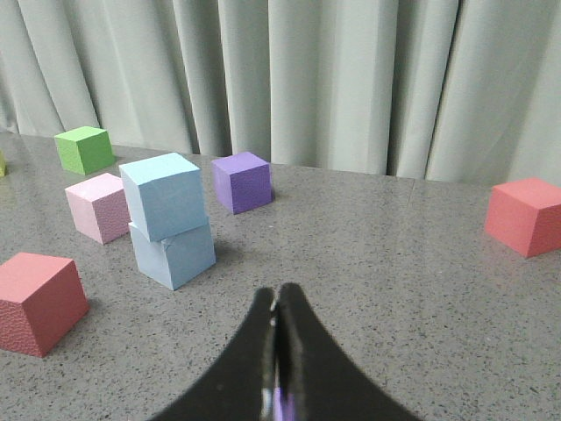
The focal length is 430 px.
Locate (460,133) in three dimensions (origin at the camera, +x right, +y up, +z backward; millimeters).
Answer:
(257, 94, -611)

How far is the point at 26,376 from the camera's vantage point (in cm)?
35.4

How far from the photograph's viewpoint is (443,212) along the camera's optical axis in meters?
0.56

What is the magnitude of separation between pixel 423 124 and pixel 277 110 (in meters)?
0.23

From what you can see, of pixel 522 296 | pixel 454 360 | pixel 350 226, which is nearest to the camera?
pixel 454 360

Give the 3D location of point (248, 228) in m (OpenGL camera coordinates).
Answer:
(-0.037, -0.035, -0.545)

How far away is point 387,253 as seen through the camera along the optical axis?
48.2 cm

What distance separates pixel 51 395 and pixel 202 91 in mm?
531

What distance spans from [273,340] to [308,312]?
0.01 meters

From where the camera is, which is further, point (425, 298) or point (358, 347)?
point (425, 298)

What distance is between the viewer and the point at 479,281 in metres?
0.43

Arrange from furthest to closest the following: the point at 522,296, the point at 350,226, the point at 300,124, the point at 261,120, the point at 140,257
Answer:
the point at 261,120, the point at 300,124, the point at 350,226, the point at 140,257, the point at 522,296

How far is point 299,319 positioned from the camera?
0.10 metres

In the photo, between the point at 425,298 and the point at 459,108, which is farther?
the point at 459,108

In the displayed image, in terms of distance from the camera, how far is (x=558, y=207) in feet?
1.46

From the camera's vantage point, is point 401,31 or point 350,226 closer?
point 350,226

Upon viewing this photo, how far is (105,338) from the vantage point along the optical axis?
387mm

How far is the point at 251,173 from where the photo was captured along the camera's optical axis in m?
0.57

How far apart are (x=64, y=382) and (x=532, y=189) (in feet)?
1.61

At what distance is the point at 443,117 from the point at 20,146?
78.3 centimetres

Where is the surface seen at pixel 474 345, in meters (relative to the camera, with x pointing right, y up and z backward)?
(0.163, -0.120, -0.361)

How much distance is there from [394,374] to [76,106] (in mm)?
768

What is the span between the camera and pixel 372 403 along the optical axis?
0.223ft
